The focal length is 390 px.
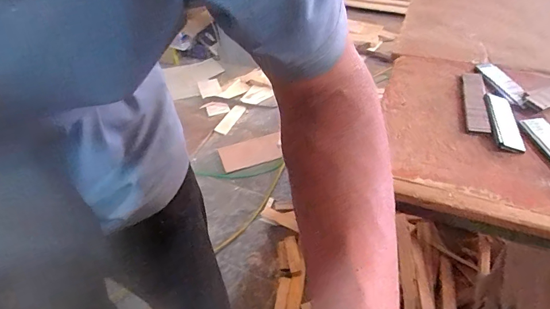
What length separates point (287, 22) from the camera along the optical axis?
245 mm

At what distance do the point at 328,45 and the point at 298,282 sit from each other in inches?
39.74

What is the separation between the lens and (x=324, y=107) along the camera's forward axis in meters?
0.282

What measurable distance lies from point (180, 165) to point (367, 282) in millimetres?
341

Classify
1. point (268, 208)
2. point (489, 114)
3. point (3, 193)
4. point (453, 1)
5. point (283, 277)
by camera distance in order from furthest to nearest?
point (268, 208)
point (283, 277)
point (453, 1)
point (3, 193)
point (489, 114)

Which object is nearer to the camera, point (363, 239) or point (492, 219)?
point (363, 239)

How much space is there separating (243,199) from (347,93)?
1.202 meters

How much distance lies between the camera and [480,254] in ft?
3.300

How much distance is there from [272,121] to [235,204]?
49.4 centimetres

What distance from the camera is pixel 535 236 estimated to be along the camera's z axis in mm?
353

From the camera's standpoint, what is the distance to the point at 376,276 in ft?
0.750

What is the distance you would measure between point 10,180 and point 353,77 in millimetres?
637

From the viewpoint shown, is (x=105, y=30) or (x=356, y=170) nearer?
(x=105, y=30)

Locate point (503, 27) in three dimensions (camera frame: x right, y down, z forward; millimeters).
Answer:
(440, -244, 748)

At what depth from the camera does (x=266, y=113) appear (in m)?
1.805

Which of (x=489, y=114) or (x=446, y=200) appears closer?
(x=446, y=200)

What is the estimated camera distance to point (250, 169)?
152.1 centimetres

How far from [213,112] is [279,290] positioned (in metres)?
1.005

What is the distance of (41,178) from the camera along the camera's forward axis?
68.0 cm

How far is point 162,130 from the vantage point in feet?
1.525

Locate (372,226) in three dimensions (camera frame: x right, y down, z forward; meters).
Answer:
(0.061, 0.045, 0.243)

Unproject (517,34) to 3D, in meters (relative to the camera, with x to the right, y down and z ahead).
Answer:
(0.442, -0.219, 0.707)

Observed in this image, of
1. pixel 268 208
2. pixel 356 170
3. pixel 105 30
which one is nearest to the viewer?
pixel 105 30
